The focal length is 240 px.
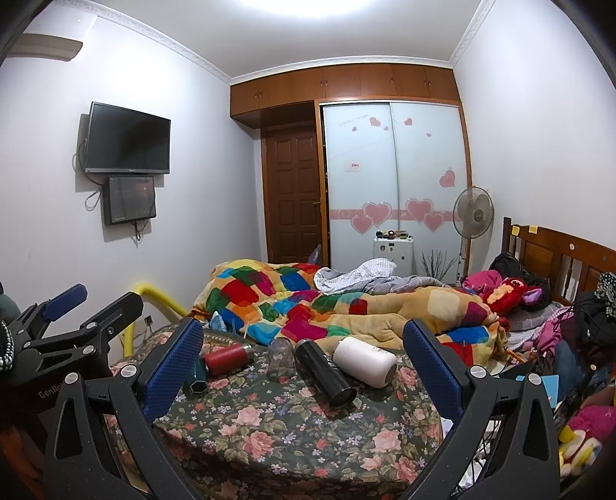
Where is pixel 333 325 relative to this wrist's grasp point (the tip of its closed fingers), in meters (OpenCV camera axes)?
(0.130, 0.242, 0.769)

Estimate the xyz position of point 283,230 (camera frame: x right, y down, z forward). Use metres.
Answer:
(-0.223, -0.328, 3.210)

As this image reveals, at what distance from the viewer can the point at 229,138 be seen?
2444 mm

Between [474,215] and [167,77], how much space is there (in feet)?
9.033

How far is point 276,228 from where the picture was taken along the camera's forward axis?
3237 mm

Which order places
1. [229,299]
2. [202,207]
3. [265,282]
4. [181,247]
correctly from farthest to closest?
[202,207] → [181,247] → [265,282] → [229,299]

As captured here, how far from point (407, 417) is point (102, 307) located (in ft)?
5.095

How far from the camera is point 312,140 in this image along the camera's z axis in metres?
2.826

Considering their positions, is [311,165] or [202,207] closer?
[202,207]

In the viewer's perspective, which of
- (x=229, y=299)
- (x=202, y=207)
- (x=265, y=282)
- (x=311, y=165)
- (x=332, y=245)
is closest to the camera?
(x=229, y=299)

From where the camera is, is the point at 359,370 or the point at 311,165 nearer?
the point at 359,370

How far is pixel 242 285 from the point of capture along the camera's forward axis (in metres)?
1.096

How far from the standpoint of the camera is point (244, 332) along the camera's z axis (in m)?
0.865

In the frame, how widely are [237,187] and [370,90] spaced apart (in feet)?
6.131

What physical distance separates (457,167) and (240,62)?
252.0 cm

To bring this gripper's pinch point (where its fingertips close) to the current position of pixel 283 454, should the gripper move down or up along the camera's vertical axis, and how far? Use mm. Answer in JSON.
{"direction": "down", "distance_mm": 315}

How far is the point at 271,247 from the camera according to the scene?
331.8 cm

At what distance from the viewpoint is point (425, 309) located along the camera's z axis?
0.758 meters

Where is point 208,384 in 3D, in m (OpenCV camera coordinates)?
(-0.228, 0.321, 0.494)

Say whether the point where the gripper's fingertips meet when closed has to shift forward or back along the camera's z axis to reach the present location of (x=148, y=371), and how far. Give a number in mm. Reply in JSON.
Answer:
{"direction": "back", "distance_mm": 59}

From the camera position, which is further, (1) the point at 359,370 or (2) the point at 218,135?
(2) the point at 218,135

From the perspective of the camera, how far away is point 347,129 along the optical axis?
2.142m

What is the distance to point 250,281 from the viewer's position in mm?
1142

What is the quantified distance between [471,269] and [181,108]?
3.157m

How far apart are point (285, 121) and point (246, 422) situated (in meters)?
3.153

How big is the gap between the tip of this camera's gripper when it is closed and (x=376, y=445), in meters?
0.375

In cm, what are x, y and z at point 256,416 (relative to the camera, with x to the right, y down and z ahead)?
(-9.0, 33.2, 39.9)
